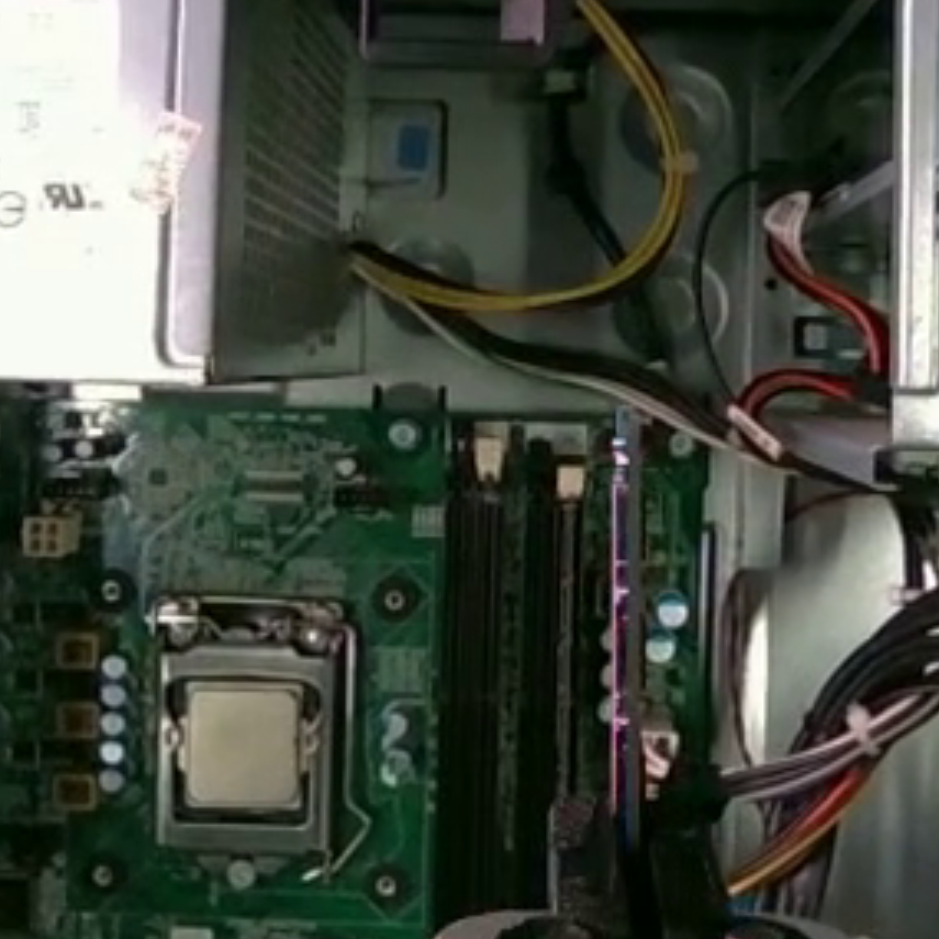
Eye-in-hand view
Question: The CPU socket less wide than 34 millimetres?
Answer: no

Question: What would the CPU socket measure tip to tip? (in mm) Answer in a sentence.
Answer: The span of the CPU socket along its longest direction is 66 millimetres.

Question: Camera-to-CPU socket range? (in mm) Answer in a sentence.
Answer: Along the camera's viewing axis, the CPU socket is 338 millimetres out.

